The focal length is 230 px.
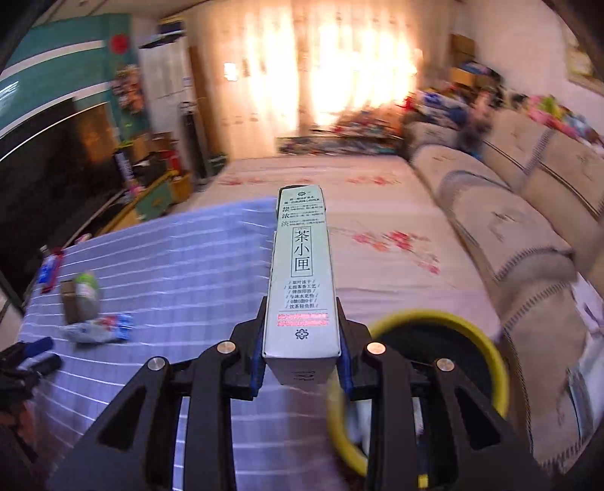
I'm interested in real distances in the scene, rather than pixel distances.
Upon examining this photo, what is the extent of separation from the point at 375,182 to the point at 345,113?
1162 mm

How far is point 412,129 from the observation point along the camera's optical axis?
5.444ft

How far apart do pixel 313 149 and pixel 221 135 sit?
1.149 meters

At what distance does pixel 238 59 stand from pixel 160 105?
98.4cm

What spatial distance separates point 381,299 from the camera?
2.760 ft

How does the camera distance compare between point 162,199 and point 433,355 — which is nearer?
point 433,355

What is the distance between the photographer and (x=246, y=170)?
2.099 m

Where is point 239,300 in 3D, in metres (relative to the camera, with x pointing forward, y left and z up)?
(0.257, 0.070, -0.061)

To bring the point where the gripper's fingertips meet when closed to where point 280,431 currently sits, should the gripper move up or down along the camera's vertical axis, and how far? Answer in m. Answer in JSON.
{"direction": "down", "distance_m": 0.116}

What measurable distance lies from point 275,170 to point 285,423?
199.3 cm

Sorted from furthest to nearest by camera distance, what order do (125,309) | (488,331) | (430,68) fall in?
1. (430,68)
2. (488,331)
3. (125,309)

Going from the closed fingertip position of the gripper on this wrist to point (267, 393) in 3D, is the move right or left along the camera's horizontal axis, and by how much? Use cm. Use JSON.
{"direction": "left", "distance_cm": 3.0}

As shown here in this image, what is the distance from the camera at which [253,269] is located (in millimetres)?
290

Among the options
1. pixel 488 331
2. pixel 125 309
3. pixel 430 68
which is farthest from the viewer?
pixel 430 68

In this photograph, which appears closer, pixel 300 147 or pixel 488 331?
pixel 488 331

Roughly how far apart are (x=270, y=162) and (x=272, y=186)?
0.592 m

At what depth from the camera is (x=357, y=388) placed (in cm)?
6.1

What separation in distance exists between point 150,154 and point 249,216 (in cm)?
199.6

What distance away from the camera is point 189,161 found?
6.949 feet

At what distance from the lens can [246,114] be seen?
2293 millimetres

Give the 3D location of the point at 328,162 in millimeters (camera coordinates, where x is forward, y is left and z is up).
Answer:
(1992, -258, 764)

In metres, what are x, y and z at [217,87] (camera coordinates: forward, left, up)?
(2.085, 0.952, 1.837)

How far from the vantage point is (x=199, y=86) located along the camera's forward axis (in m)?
1.962

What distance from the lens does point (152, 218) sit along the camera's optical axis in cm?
163.7

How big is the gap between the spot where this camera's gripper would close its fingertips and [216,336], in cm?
14.1

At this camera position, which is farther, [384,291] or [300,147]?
[300,147]

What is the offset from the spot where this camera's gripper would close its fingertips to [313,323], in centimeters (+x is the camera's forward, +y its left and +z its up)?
(-4.2, -0.4, 0.7)
